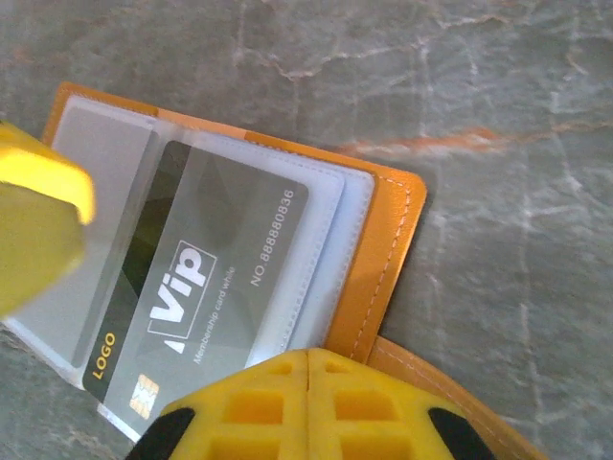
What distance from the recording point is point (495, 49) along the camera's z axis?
92mm

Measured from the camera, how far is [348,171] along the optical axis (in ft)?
0.318

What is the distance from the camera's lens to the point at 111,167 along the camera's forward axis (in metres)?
0.135

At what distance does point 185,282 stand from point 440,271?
2.74 inches

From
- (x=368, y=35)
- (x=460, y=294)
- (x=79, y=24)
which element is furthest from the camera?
(x=79, y=24)

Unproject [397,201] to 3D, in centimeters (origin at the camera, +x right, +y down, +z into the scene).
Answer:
(2.1, -0.6, 9.3)

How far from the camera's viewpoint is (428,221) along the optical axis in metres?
0.093

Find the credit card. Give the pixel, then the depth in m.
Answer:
(211, 268), 0.104 m

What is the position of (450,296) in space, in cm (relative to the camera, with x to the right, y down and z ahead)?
(3.3, 1.6, 8.8)

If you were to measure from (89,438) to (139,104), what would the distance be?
4.89 inches

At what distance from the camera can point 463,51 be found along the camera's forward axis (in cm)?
9.5

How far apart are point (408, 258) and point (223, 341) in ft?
0.176

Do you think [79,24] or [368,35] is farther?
[79,24]

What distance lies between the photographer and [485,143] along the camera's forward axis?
0.294 ft

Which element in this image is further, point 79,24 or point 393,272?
point 79,24

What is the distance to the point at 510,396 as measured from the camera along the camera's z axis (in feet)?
0.262

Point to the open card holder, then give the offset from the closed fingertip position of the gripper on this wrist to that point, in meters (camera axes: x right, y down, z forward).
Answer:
(383,240), offset (0.018, -0.032, -0.002)

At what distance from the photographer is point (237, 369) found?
98 millimetres

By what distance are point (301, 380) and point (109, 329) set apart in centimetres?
7.7
